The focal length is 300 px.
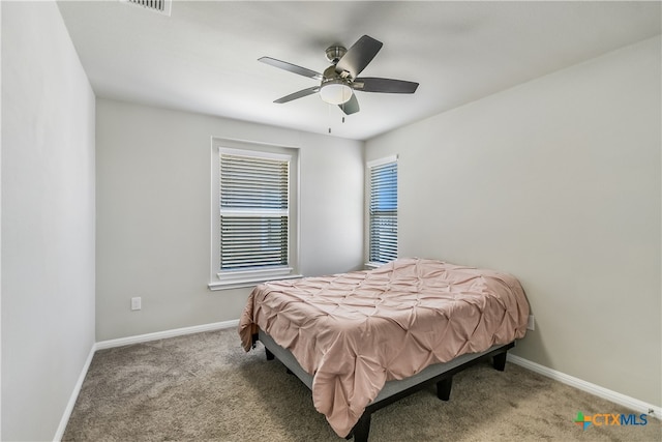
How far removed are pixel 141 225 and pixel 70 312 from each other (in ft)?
4.22

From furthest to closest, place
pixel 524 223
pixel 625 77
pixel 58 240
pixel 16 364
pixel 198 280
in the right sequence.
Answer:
pixel 198 280 → pixel 524 223 → pixel 625 77 → pixel 58 240 → pixel 16 364

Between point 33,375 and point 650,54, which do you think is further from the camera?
point 650,54

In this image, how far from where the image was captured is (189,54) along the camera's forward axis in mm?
2236

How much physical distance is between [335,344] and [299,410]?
0.74 metres

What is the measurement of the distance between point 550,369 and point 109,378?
11.7 feet

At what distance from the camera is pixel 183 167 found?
339 cm

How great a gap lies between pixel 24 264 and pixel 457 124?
3.54 meters

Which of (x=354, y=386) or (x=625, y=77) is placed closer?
(x=354, y=386)

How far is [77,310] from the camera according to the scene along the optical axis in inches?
87.4

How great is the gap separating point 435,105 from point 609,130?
4.82 feet

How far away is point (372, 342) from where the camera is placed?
1.69 m

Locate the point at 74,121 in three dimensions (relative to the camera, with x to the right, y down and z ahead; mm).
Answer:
(-1843, -715, 2188)

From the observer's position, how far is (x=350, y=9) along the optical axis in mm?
1750

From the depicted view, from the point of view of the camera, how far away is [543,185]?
2.55m

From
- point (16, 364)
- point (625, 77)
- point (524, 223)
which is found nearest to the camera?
point (16, 364)

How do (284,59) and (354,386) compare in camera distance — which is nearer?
(354,386)

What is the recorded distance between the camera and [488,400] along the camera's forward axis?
2.15 m

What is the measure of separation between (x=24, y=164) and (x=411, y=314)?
6.88 feet

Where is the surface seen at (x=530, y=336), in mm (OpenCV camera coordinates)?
(1724, 1003, 2631)

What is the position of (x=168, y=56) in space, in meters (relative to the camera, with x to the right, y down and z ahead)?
(-1.21, -1.22, 2.26)

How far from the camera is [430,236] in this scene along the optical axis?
11.8ft

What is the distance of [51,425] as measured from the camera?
1609 mm
